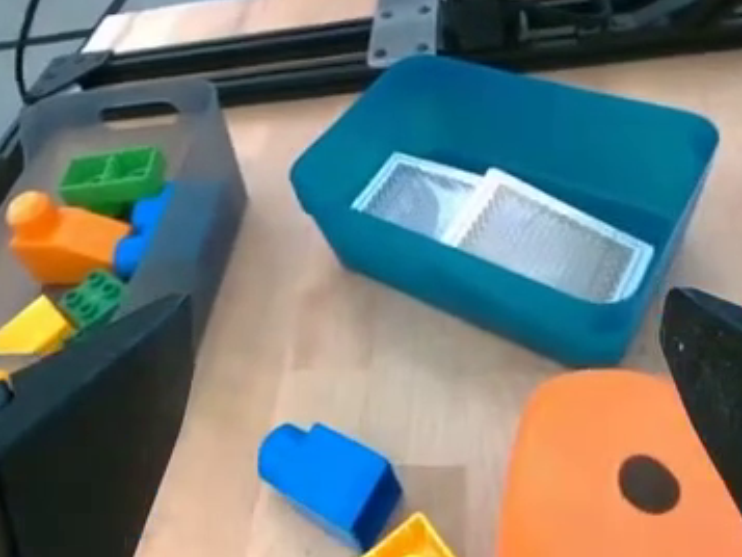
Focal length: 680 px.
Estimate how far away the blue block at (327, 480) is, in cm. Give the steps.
Real span ≈ 3.4 cm
Edge pixels: (304, 514), (356, 440)
Span in the image = √((356 − 304)² + (514 − 440)²) = 90 px
Depth = focal length × real span ÷ span in the image = 680 × 3.4 ÷ 90 = 25.7 cm
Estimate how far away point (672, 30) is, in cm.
44.8
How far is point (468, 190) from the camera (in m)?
0.381
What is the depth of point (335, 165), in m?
0.381
